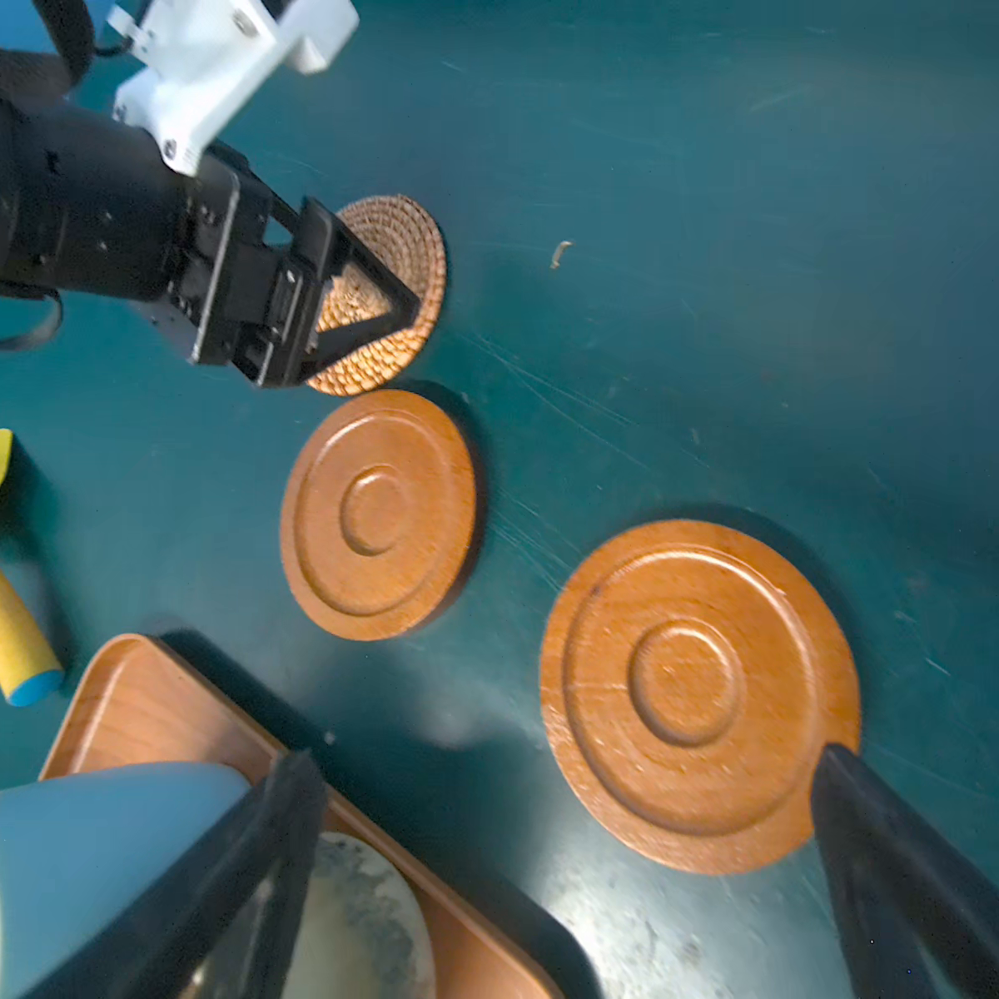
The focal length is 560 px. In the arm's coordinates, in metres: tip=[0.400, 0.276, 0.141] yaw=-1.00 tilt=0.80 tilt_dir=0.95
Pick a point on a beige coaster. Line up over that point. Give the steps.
Beige coaster: pixel (395, 226)
Spot straight below the gripper: (665, 696)
Offset right in the picture ≈ -0.129 m
Offset up in the picture ≈ 0.212 m
Picture right, in the arm's axes = (cos(yaw), sin(yaw)) = (cos(-1.00), sin(-1.00)) = (0.540, -0.841)
Picture up, in the arm's axes = (-sin(yaw), cos(yaw)) = (0.841, 0.540)
Move = offset right · picture right + offset up · picture up = -0.129 · (0.540, -0.841) + 0.212 · (0.841, 0.540) = (0.109, 0.223) m
New position = tip + move = (0.400, 0.276) + (0.109, 0.223) = (0.509, 0.499) m
Length of the move = √(0.109² + 0.223²) = 0.248 m
Lined up before the move (within 0.02 m)? 0.248 ≥ 0.02, so no
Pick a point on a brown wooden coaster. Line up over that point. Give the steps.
Brown wooden coaster: pixel (700, 681)
Spot straight below the gripper: (665, 696)
Offset right in the picture ≈ 0.013 m
Offset up in the picture ≈ 0.005 m
Picture right, in the arm's axes = (cos(yaw), sin(yaw)) = (cos(-1.00), sin(-1.00)) = (0.540, -0.841)
Picture up, in the arm's axes = (-sin(yaw), cos(yaw)) = (0.841, 0.540)
Move = offset right · picture right + offset up · picture up = 0.013 · (0.540, -0.841) + 0.005 · (0.841, 0.540) = (0.011, -0.008) m
New position = tip + move = (0.400, 0.276) + (0.011, -0.008) = (0.411, 0.268) m
Length of the move = √(0.011² + (-0.008)²) = 0.014 m
Lined up before the move (within 0.02 m)? 0.014 < 0.02, so yes
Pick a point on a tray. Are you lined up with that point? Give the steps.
Tray: pixel (145, 713)
Spot straight below the gripper: (665, 696)
Offset right in the picture ≈ -0.274 m
Offset up in the picture ≈ -0.018 m
Picture right, in the arm's axes = (cos(yaw), sin(yaw)) = (cos(-1.00), sin(-1.00)) = (0.540, -0.841)
Picture up, in the arm's axes = (-sin(yaw), cos(yaw)) = (0.841, 0.540)
Move = offset right · picture right + offset up · picture up = -0.274 · (0.540, -0.841) + (-0.018) · (0.841, 0.540) = (-0.163, 0.221) m
New position = tip + move = (0.400, 0.276) + (-0.163, 0.221) = (0.237, 0.497) m
Length of the move = √((-0.163)² + 0.221²) = 0.275 m
Lined up (within 0.02 m)? 0.275 ≥ 0.02, so no
